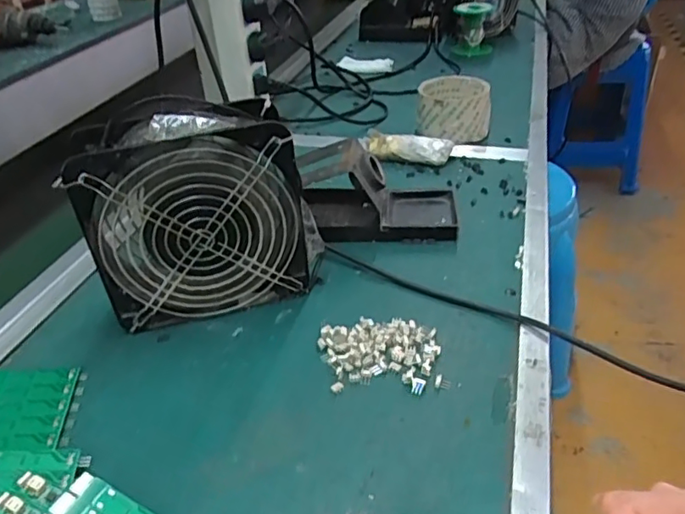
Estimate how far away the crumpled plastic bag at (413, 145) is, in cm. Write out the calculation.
Opposite edges: (359, 140), (451, 153)
Physical size ≈ 10.3 cm
Size in pixels = √((451 − 359)² + (153 − 140)²) = 93 px
Focal length ≈ 570 px
Depth = focal length × physical size / size in pixels = 570 × 10.3 / 93 = 63.1 cm
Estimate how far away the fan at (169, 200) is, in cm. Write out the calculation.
Opposite edges: (82, 234), (299, 171)
Physical size ≈ 16.8 cm
Size in pixels = √((299 − 82)² + (234 − 171)²) = 226 px
Depth = focal length × physical size / size in pixels = 570 × 16.8 / 226 = 42.4 cm
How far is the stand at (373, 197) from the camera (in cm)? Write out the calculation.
Opposite edges: (303, 196), (453, 193)
Physical size ≈ 13.8 cm
Size in pixels = √((453 − 303)² + (196 − 193)²) = 150 px
Depth = focal length × physical size / size in pixels = 570 × 13.8 / 150 = 52.4 cm
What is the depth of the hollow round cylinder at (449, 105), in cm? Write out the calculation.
Opposite edges: (417, 109), (491, 109)
Physical size ≈ 8.9 cm
Size in pixels = 491 − 417 = 74 px
Depth = focal length × physical size / size in pixels = 570 × 8.9 / 74 = 68.6 cm
